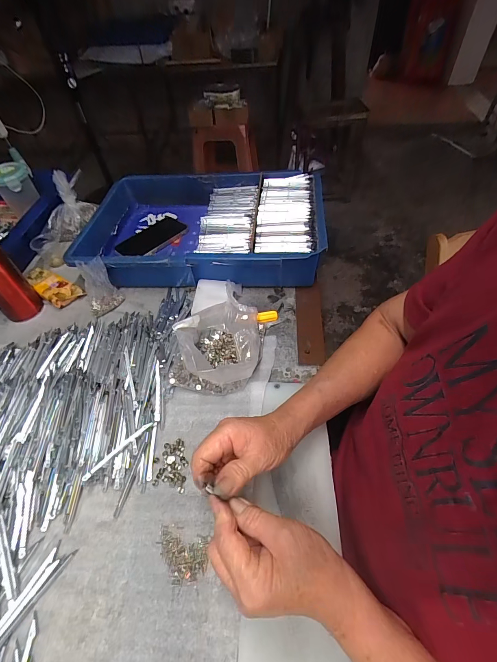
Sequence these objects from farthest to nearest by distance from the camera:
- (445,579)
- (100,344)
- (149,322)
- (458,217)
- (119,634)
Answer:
(458,217)
(149,322)
(100,344)
(119,634)
(445,579)

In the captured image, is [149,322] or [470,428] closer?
[470,428]

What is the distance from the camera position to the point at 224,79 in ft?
4.363

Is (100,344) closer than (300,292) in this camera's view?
Yes

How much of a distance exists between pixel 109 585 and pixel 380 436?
0.295m

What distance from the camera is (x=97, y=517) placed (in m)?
0.340

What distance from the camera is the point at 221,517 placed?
240 millimetres

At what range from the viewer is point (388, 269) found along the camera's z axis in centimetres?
142.2

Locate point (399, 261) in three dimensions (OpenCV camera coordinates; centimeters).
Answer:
(68.5, -31.4, 142.7)

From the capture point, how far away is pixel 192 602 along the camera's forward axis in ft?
0.953

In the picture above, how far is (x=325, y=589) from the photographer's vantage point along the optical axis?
0.692 feet

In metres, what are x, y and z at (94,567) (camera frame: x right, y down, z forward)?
(-0.152, 0.235, 0.312)

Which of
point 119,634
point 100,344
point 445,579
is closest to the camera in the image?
point 445,579

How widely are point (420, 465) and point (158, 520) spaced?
26.4cm

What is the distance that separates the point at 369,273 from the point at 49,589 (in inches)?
56.12

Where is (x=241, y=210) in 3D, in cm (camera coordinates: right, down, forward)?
(-1.3, -23.1, 60.6)

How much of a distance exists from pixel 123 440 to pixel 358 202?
170.7 centimetres

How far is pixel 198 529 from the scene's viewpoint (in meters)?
0.326

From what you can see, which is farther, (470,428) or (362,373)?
(362,373)

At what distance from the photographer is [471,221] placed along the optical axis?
62.25 inches

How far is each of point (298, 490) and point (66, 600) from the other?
24.3 cm

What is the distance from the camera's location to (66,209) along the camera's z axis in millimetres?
635

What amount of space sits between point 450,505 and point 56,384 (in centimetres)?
42.4
